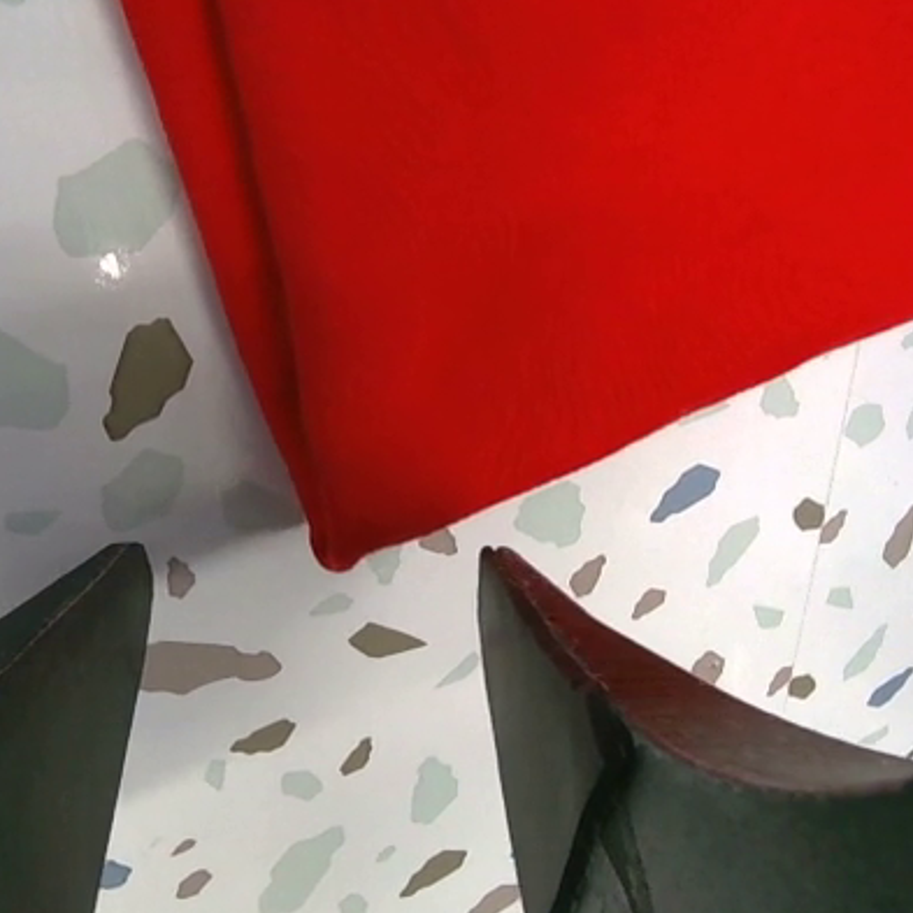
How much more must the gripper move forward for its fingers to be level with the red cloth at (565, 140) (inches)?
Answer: 2 inches
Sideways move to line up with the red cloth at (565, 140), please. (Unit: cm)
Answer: 4 centimeters to the right
